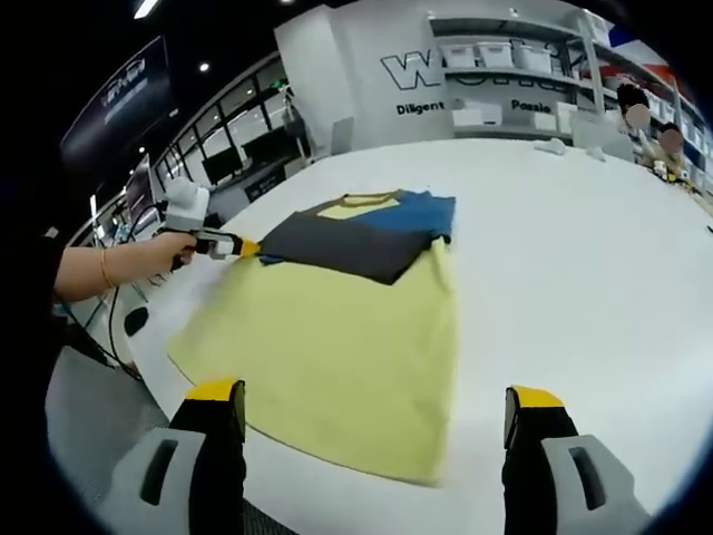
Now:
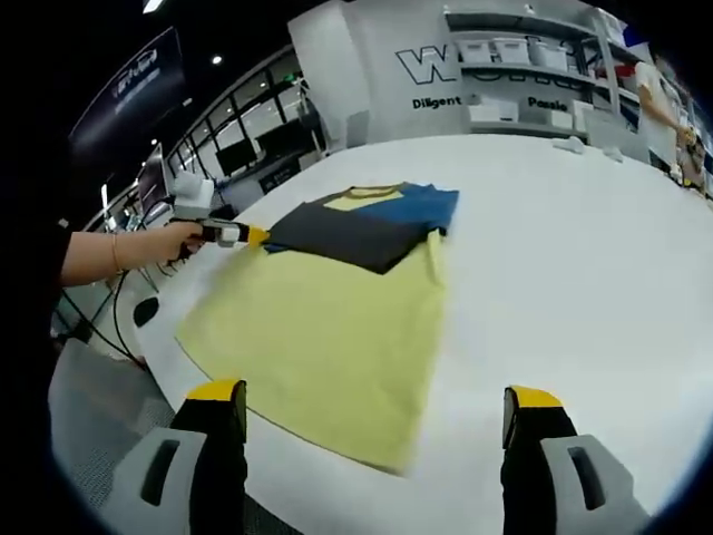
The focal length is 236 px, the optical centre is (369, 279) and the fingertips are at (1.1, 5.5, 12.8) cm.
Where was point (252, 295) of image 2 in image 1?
[249, 308]
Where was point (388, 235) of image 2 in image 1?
[391, 245]
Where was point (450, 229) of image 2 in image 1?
[453, 236]
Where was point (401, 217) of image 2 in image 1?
[402, 226]
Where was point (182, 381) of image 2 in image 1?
[177, 395]
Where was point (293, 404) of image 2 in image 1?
[297, 418]
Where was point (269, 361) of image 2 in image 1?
[268, 375]
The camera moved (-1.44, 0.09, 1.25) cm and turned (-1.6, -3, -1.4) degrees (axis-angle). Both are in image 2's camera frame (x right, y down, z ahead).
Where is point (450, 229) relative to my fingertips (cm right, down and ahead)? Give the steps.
In image 1: (453, 236)
Lens distortion: too large to triangulate
Depth by eye ≈ 28.6 cm
Right of the camera ≈ 10.4 cm
Down from the camera ≈ -6.5 cm
From the fingertips = (right, down, depth) - fingertips = (10.4, -6.5, 28.6) - (1.1, 5.5, 12.8) = (9.3, -12.0, 15.8) cm
Would closing now pinch that exact spot? no
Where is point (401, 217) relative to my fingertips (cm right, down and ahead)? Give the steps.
In image 1: (402, 226)
Lens distortion: too large to triangulate
Depth by eye ≈ 32.2 cm
Right of the camera ≈ 4.5 cm
Down from the camera ≈ -8.7 cm
From the fingertips = (right, down, depth) - fingertips = (4.5, -8.7, 32.2) - (1.1, 5.5, 12.8) = (3.4, -14.2, 19.4) cm
Would closing now pinch that exact spot? no
